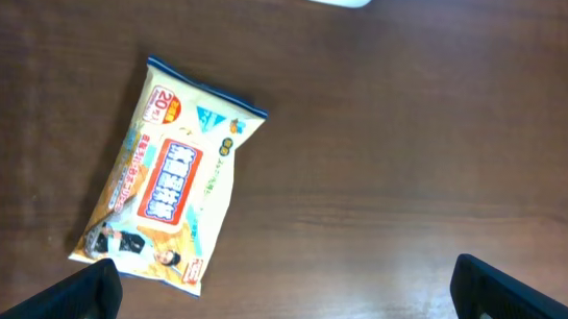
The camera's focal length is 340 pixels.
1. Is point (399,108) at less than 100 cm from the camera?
yep
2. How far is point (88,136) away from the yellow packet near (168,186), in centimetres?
10.5
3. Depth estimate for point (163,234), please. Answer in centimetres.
35.0
